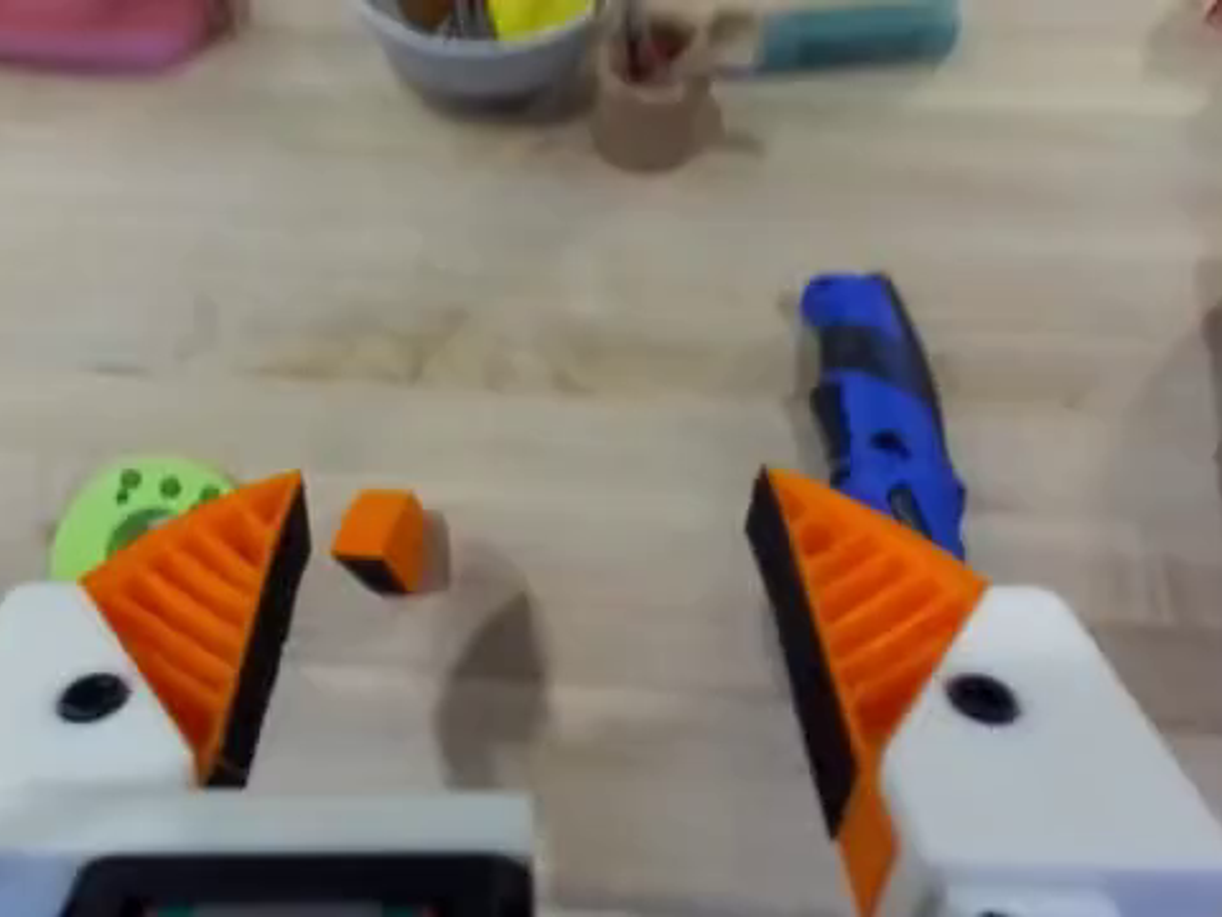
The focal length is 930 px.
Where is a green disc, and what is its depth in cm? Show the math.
Position in the image: (143, 487)
Edges: (52, 547), (197, 461)
Apparent size = √((197 − 52)² + (547 − 461)²) = 169 px
Physical size ≈ 7.2 cm
Distance from the camera = focal length × physical size ÷ apparent size = 930 × 7.2 ÷ 169 = 39.6 cm
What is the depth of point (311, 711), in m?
0.403
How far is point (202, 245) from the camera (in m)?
0.485
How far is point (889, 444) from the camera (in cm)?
39.8
